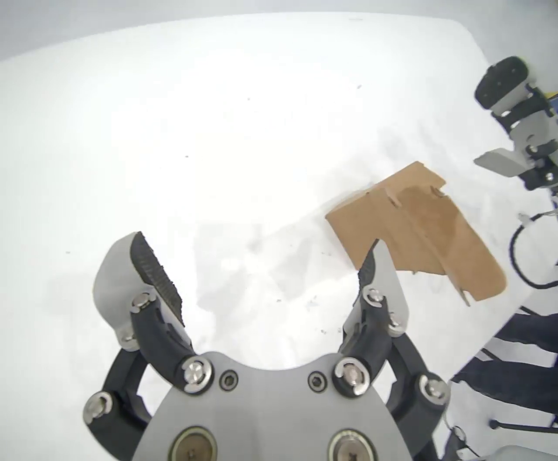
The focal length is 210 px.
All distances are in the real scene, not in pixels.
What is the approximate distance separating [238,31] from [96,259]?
33.5cm

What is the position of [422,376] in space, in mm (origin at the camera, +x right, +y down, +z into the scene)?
(47, 44, 62)

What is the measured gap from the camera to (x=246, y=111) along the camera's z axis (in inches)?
10.12

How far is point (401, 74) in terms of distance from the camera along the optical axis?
0.336m

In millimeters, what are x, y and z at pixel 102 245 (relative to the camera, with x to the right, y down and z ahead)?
(-168, 11, 201)

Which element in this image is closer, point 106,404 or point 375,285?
point 106,404

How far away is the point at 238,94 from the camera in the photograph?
258 millimetres

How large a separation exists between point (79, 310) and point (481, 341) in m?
0.534

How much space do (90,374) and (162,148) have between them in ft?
0.779

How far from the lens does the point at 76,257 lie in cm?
19.4

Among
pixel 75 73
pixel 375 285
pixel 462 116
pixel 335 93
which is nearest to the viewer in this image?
pixel 375 285

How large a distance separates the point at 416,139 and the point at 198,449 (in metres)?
0.424

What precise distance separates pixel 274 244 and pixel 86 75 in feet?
0.943

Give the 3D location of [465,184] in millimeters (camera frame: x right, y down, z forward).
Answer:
(329, -87, 336)

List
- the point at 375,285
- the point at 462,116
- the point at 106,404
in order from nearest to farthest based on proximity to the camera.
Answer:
the point at 106,404 → the point at 375,285 → the point at 462,116

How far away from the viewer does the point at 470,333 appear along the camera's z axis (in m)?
0.296

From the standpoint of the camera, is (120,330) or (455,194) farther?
(455,194)

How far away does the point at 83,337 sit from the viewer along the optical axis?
18.6 centimetres

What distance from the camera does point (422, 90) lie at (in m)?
0.343

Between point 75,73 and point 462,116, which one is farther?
point 462,116

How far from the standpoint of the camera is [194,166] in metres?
0.233

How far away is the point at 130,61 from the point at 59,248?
0.224 metres

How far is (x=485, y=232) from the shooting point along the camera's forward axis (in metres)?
0.332
